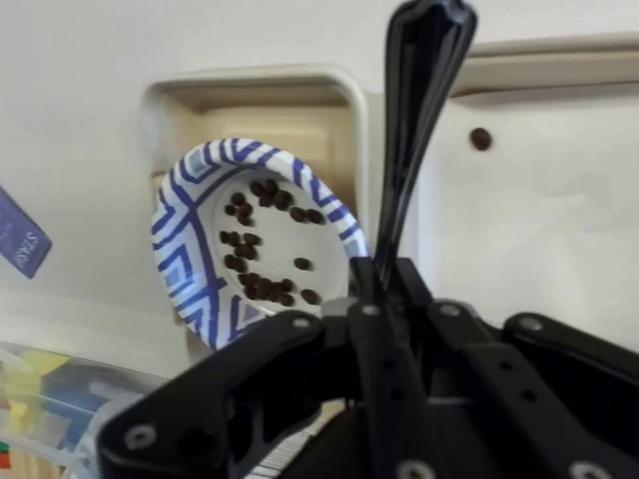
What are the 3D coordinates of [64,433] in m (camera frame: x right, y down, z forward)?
(-0.213, 0.162, 0.396)

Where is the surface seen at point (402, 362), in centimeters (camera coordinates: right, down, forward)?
(1.6, 2.5, 9.9)

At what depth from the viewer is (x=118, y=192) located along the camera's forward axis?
1.161 feet

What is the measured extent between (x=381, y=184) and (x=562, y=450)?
0.167 meters

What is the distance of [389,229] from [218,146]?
0.138 m

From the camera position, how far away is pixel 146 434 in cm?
8.3

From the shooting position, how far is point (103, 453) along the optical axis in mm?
76

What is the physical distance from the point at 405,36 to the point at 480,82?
0.128m

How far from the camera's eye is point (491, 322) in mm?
273

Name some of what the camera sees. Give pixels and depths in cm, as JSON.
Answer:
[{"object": "spoon", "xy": [420, 86], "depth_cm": 11.9}]

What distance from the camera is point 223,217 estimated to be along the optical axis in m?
0.312

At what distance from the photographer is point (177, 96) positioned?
0.278 metres

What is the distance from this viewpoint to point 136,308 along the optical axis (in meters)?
0.398

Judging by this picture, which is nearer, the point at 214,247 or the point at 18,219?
the point at 214,247

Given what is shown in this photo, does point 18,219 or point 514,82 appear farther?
point 18,219

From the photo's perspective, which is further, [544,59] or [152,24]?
[152,24]

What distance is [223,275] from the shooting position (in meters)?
0.328

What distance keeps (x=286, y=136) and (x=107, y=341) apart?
0.280 m
